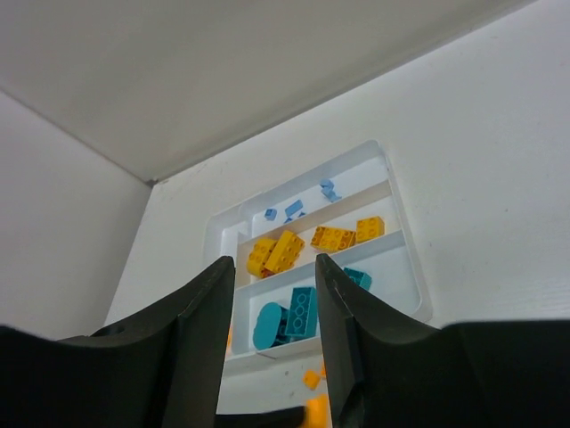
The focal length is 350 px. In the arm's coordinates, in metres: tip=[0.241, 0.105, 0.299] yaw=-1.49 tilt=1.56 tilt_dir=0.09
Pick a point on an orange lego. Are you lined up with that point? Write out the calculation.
Orange lego: pixel (369, 227)
Where the gripper would land, going straight down: (461, 388)
Error right in the image ≈ -0.049 m
Error up in the image ≈ 0.194 m
Image right, in the arm's axes = (cos(yaw), sin(yaw)) = (cos(-1.49), sin(-1.49)) = (0.081, -0.997)
Image up, in the arm's axes = (-sin(yaw), cos(yaw)) = (0.997, 0.081)
Move = error right × image right + error up × image up = -0.049 × (0.081, -0.997) + 0.194 × (0.997, 0.081) = (0.189, 0.065) m
New position = tip + move = (0.241, 0.105) + (0.189, 0.065) = (0.430, 0.170) m
Length of the move = √(0.189² + 0.065²) = 0.200 m
Lined up (within 0.02 m)? 0.200 ≥ 0.02, so no
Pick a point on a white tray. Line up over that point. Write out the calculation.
White tray: pixel (361, 174)
Where the gripper would land, going straight down: (461, 388)
Error right in the image ≈ -0.051 m
Error up in the image ≈ 0.304 m
Image right, in the arm's axes = (cos(yaw), sin(yaw)) = (cos(-1.49), sin(-1.49)) = (0.081, -0.997)
Image up, in the arm's axes = (-sin(yaw), cos(yaw)) = (0.997, 0.081)
Move = error right × image right + error up × image up = -0.051 × (0.081, -0.997) + 0.304 × (0.997, 0.081) = (0.299, 0.075) m
New position = tip + move = (0.241, 0.105) + (0.299, 0.075) = (0.540, 0.180) m
Length of the move = √(0.299² + 0.075²) = 0.308 m
Lined up before the move (within 0.02 m)? 0.308 ≥ 0.02, so no
